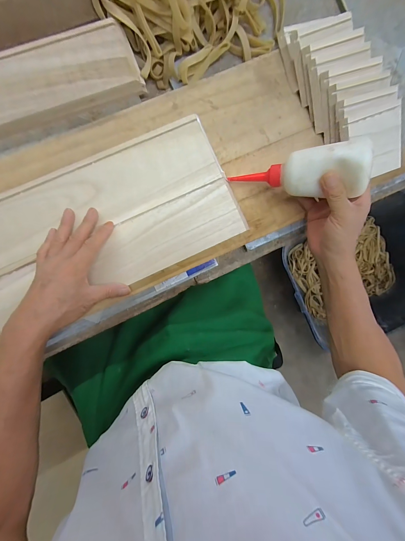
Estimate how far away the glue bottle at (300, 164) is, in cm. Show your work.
Endpoints: (229, 182), (372, 150)
True span: about 19.0 cm
Apparent span = sqrt((372 - 229)^2 + (182 - 150)^2) = 147 px
Focal length: about 240 px
Depth = focal length * true span / apparent span = 240 * 19.0 / 147 = 31.0 cm
